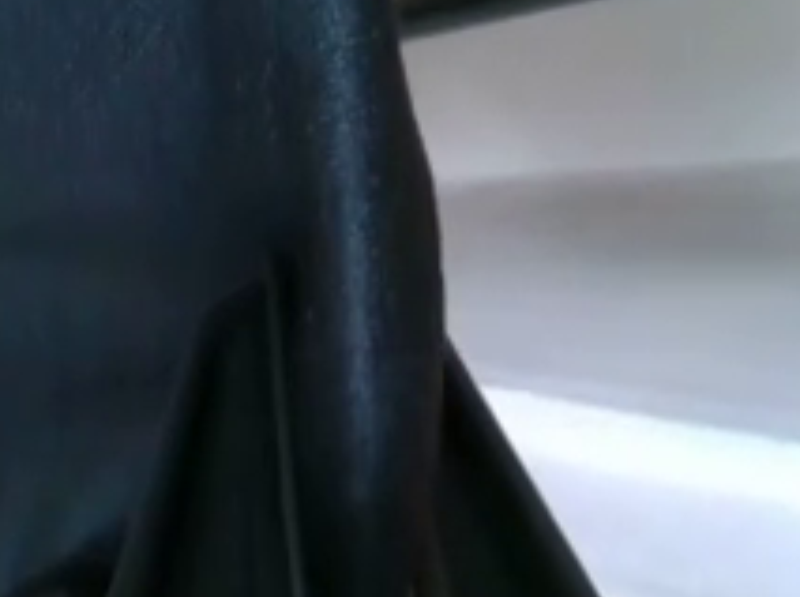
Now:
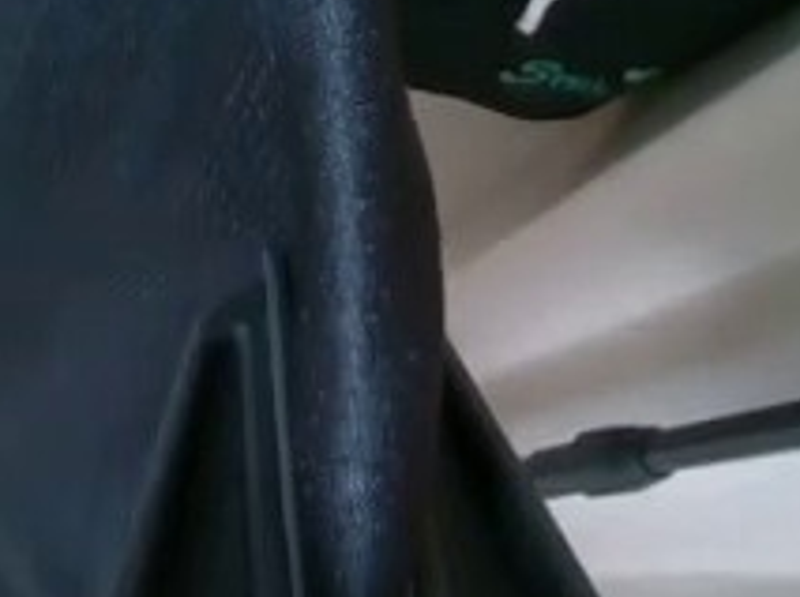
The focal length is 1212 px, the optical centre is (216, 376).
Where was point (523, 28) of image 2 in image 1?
out of view
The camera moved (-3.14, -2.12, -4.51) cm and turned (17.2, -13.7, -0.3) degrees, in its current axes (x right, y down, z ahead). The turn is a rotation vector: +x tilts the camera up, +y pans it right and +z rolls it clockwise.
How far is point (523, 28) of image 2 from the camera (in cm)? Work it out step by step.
In image 1: out of view, so can't triangulate
Depth ~ 64.0 cm
